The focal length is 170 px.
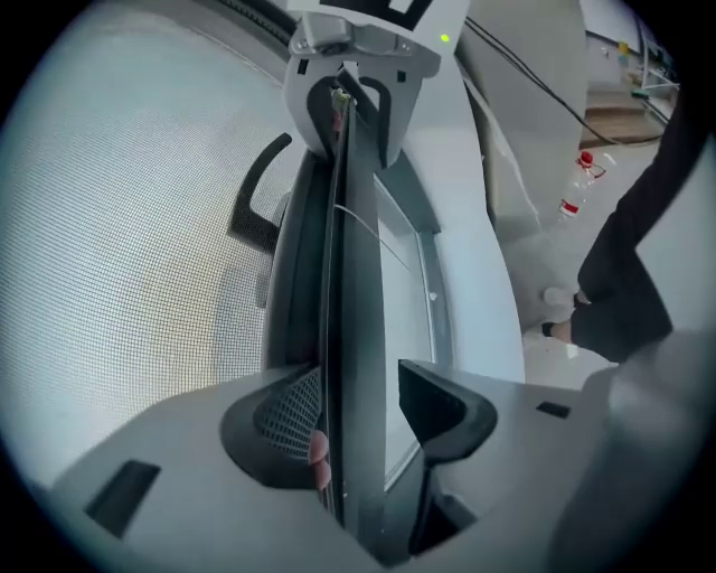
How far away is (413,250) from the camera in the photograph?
0.767 meters

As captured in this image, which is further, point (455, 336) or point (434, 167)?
point (455, 336)

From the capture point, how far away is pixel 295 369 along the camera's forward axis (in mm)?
74

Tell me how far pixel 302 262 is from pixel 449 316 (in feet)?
2.398

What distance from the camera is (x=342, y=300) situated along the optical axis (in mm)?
107

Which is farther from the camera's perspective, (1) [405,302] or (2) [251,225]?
(1) [405,302]

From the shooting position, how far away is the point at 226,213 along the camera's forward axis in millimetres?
122

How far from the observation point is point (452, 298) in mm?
693

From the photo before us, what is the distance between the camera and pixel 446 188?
570 millimetres

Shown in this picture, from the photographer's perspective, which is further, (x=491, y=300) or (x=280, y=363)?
(x=491, y=300)

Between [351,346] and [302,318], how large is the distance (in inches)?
1.43

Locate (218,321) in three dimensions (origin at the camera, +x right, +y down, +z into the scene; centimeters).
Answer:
(-10.7, 2.9, 10.7)

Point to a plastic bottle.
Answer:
(576,191)

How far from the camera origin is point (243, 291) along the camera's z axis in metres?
0.125

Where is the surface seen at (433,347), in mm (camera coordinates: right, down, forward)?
(312, 265, 641)

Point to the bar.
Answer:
(352, 281)

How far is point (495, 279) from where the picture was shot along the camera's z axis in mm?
612

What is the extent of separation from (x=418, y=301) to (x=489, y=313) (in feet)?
1.000
